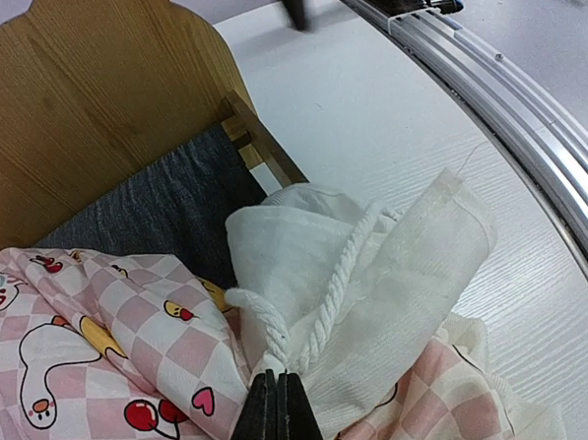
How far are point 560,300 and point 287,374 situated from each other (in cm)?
25.7

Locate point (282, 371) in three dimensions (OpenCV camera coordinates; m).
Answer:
(-0.003, 0.045, 0.093)

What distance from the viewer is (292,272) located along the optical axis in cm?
12.6

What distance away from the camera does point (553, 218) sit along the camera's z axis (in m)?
0.25

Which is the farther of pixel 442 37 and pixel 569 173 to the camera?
pixel 442 37

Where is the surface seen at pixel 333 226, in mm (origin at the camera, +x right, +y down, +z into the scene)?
(16, 3, 135)

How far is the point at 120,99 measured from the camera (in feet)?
0.76

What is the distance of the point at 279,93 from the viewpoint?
42.1 cm

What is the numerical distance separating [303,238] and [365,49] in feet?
1.33

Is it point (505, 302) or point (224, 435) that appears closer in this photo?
point (224, 435)

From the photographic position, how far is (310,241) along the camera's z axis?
0.13m

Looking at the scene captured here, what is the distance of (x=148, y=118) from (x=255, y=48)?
1.056 feet

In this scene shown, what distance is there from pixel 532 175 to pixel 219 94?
31.0 centimetres

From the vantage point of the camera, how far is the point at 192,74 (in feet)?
0.81

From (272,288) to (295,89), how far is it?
0.36m

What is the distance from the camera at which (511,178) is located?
11.06 inches

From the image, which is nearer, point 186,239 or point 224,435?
point 224,435

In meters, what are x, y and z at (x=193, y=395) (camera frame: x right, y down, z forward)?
(-0.034, 0.060, 0.100)

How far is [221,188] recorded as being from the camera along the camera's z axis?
0.828 ft

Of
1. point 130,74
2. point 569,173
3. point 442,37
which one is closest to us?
point 130,74

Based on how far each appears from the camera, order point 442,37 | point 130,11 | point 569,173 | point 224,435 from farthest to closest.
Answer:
point 442,37 → point 569,173 → point 130,11 → point 224,435

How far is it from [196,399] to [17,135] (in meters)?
0.25

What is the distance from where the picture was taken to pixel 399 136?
0.34 meters
